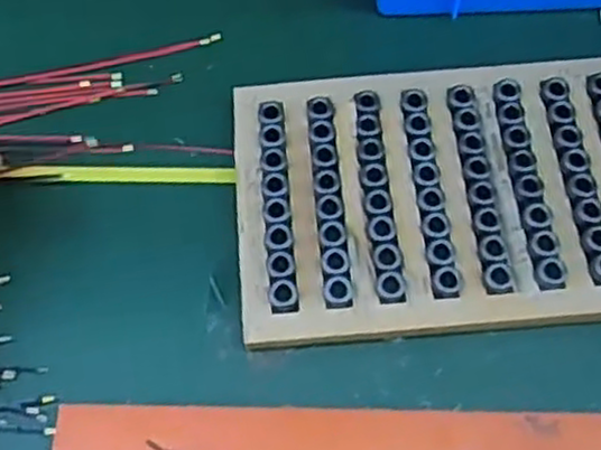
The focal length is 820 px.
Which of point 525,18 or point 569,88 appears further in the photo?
point 525,18

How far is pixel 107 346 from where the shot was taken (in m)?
0.496

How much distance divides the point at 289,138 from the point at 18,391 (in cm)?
21.9

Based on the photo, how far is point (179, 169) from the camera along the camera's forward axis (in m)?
0.530

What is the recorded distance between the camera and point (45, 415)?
18.92 inches

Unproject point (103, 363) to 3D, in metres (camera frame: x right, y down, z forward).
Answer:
(-0.114, 0.079, 0.492)

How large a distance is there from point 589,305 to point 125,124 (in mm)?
319

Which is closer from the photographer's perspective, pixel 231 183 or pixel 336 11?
pixel 231 183

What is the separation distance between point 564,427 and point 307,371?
0.479 ft

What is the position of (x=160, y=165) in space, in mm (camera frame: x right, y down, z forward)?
(-91, -41, 536)

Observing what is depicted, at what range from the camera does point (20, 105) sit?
55.7 centimetres

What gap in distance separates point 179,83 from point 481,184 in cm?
22.2

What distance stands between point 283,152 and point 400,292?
11.6 cm

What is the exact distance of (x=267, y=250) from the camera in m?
0.490

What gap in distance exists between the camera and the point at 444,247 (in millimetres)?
480

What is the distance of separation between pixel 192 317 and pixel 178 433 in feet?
0.223

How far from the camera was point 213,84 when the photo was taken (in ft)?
1.852

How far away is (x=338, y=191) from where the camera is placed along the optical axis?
1.636 ft

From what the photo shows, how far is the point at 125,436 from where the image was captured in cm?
46.6

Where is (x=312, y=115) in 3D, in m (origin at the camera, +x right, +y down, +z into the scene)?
(0.008, -0.071, 0.521)
